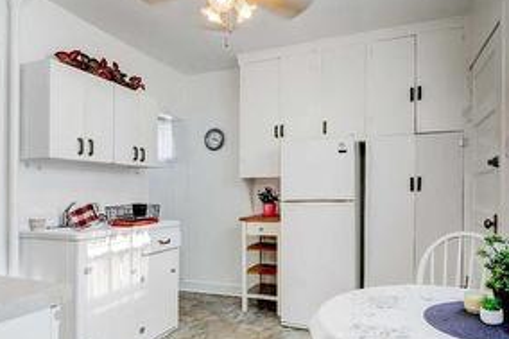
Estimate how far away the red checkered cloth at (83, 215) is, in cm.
286.4
